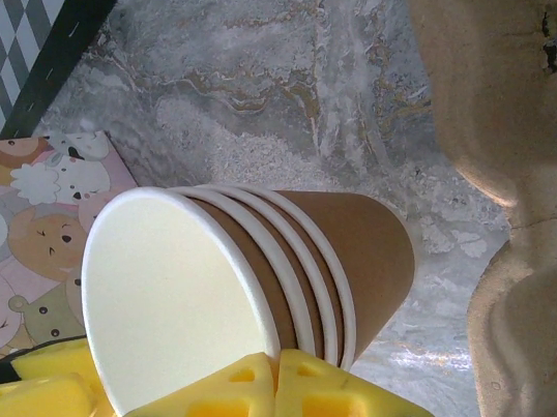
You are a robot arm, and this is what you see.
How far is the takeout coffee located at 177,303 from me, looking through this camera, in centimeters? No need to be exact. 15 cm
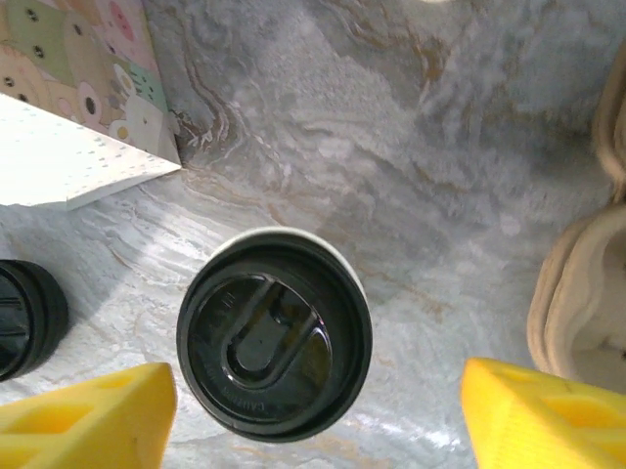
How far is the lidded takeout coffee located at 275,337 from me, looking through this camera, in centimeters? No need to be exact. 15 cm
